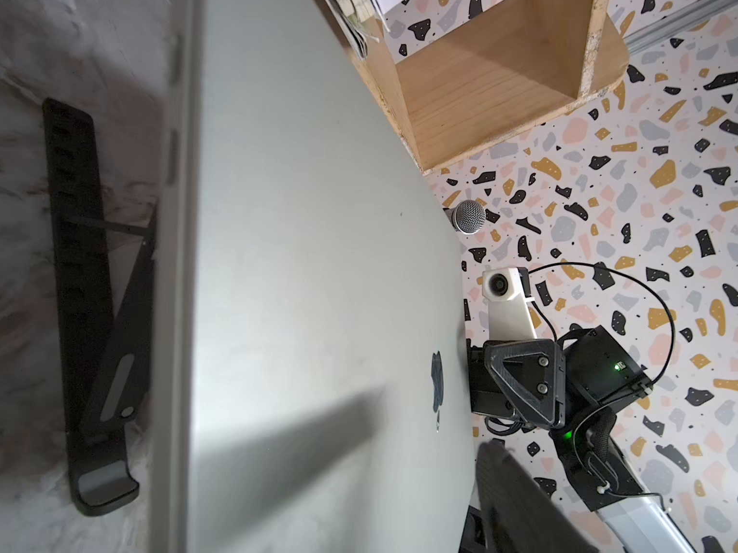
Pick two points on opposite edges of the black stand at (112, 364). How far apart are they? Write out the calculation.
Real size ≈ 23.5 cm
Edges: (98, 164), (122, 506)
Apparent size = sqrt((122 - 98)^2 + (506 - 164)^2) = 343 px
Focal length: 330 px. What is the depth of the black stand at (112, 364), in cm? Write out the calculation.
Distance = focal length * real size / apparent size = 330 * 23.5 / 343 = 22.6 cm
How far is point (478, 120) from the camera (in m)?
0.43
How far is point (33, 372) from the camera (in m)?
0.20
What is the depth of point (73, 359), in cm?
21.0
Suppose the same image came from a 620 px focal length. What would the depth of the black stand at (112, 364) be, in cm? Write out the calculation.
Distance = focal length * real size / apparent size = 620 * 23.5 / 343 = 42.5 cm
